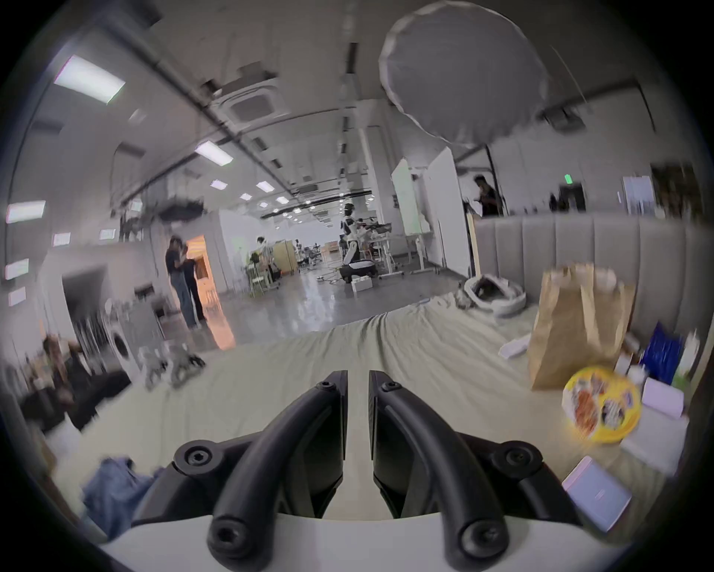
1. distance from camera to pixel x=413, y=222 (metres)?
3.80
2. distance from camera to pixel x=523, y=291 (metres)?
0.68
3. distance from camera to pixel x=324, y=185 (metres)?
6.89
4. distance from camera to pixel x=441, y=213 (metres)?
3.02
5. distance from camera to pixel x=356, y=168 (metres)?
6.60
